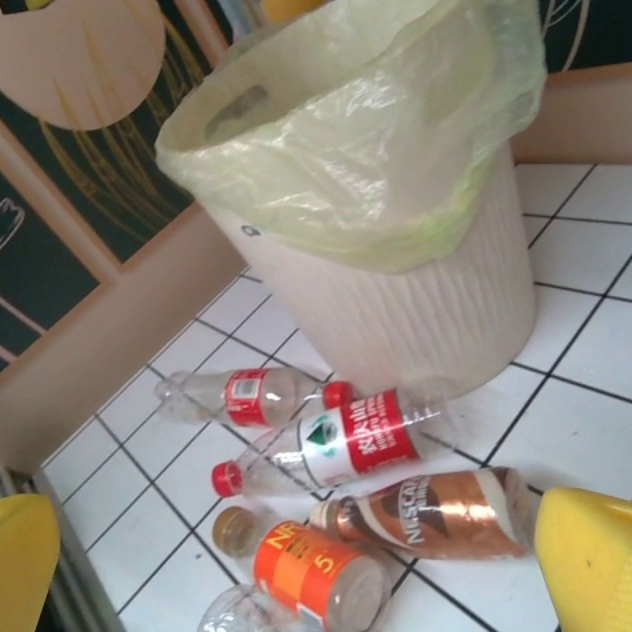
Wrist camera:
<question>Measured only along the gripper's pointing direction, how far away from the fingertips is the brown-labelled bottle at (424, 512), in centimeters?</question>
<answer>19.2 centimeters</answer>
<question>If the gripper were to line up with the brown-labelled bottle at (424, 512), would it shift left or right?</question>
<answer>right</answer>
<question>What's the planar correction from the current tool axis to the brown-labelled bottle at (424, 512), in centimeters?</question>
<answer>9.2 centimeters to the right, then 19.8 centimeters down</answer>
